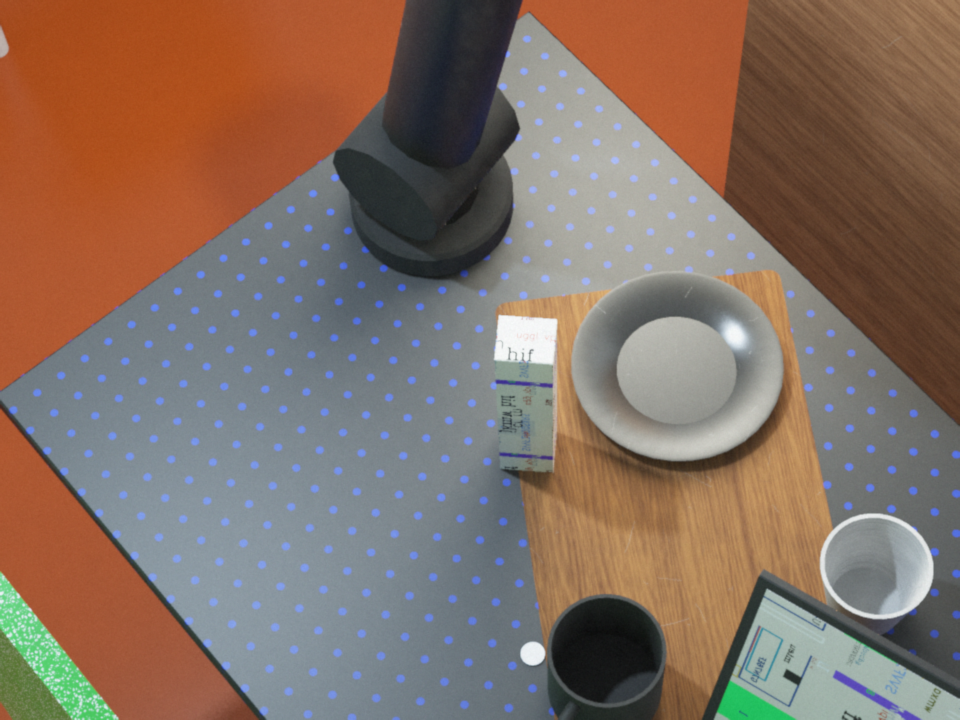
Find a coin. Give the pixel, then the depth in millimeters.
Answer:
[532,654], 1854 millimeters

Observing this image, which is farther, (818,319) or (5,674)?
(818,319)

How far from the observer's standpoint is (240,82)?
303.3 cm

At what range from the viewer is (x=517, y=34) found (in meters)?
2.12

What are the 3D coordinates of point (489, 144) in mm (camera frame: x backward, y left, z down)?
(-1925, -8, -177)

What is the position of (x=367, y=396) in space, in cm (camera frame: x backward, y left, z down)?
(-196.2, 9.4, 3.1)

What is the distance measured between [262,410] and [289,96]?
1.13m

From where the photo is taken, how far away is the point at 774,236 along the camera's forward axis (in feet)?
9.16

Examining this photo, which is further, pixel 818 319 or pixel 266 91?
pixel 266 91

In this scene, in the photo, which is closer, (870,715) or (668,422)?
(870,715)

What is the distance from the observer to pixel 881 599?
1.86m

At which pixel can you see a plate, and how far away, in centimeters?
(677, 366), 196.0 centimeters

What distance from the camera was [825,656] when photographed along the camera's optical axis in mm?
1660

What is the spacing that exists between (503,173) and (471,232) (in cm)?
6.4

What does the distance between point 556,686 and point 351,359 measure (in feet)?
1.20

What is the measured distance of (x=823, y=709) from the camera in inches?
66.73

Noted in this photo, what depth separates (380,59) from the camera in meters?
3.04

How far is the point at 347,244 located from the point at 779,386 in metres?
0.39

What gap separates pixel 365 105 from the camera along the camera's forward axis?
3011 millimetres
